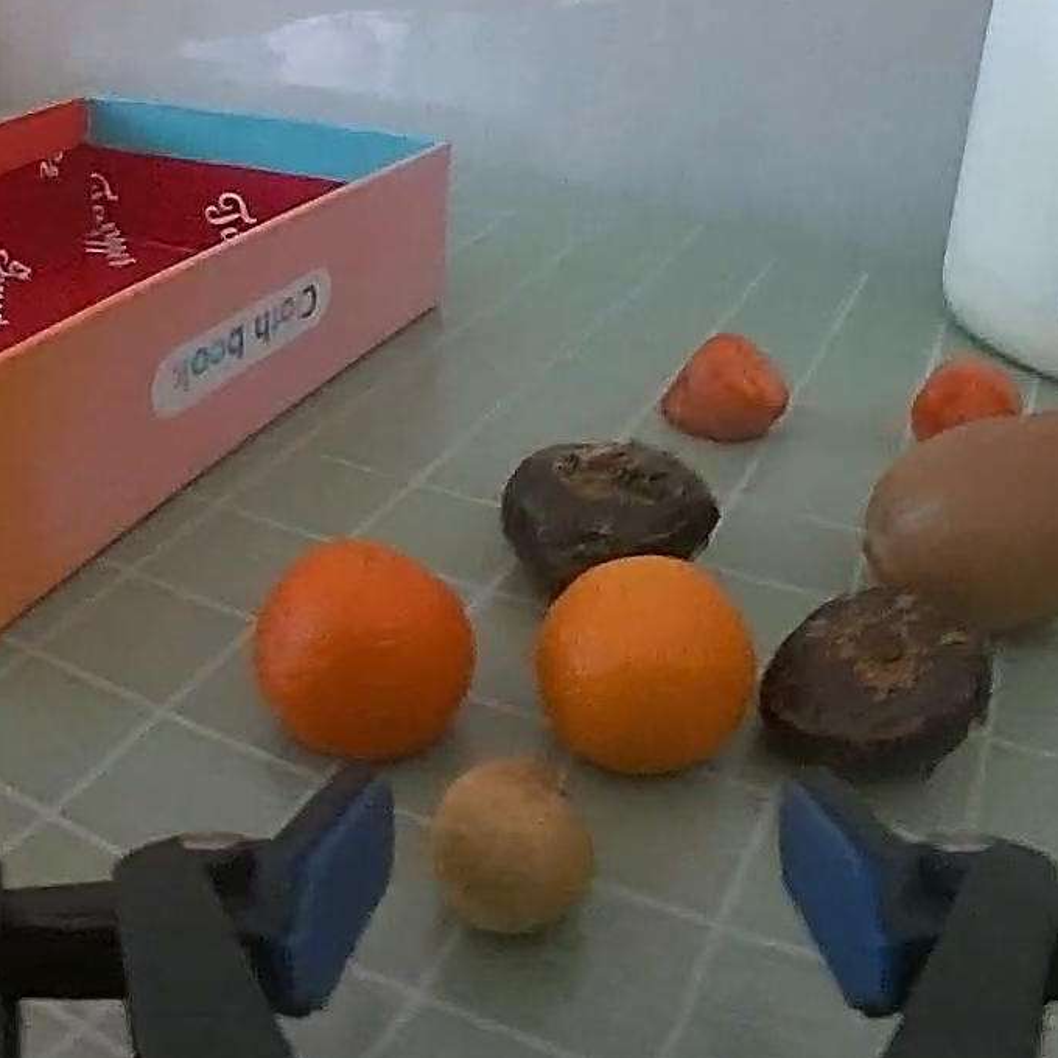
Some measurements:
With columns numbered from the right edge, is the column shift that would bring the brown kiwi to the centre positive or negative?
1. positive
2. negative
1. positive
After a quarter turn to the right, which edge would the brown kiwi be closer to, the top or bottom?
1. top
2. bottom
2. bottom
Sliding the camera sideways to get the colourful open box at (248,301) out of the shot quickest, which way should it move, right or left?
1. right
2. left
1. right
